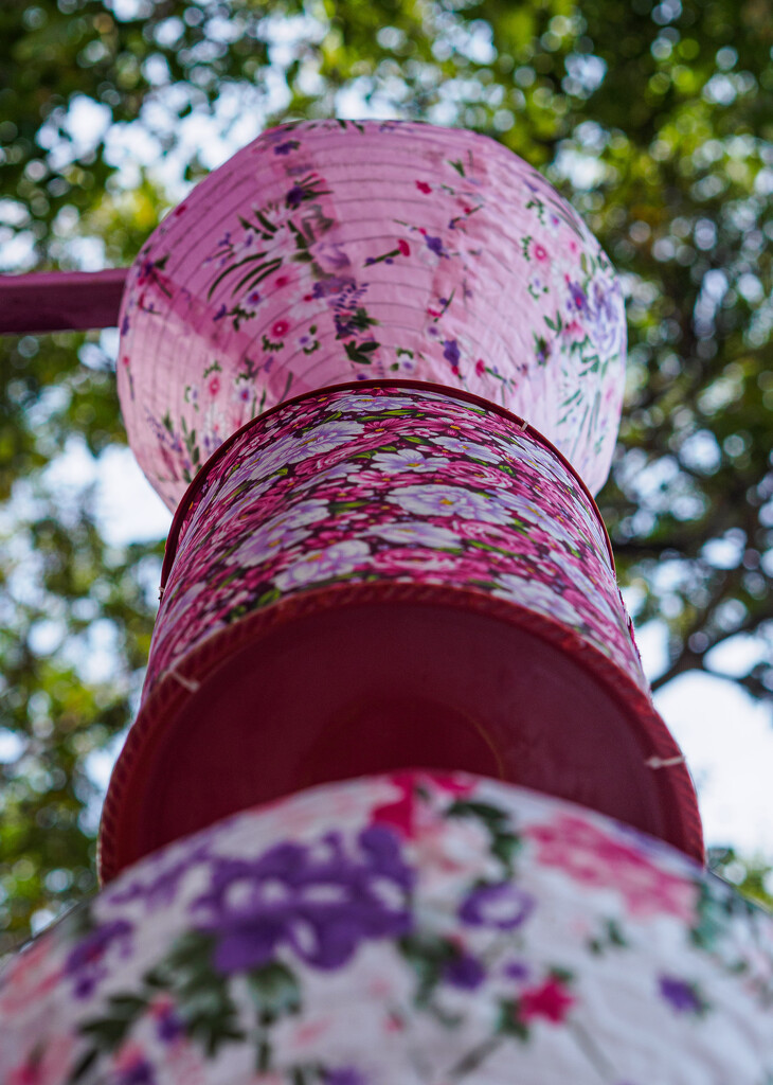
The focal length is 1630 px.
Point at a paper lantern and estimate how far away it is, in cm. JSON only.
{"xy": [392, 623], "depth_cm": 95.7}
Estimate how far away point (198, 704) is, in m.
0.957
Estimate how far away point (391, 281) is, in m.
1.275
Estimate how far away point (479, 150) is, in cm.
136.1
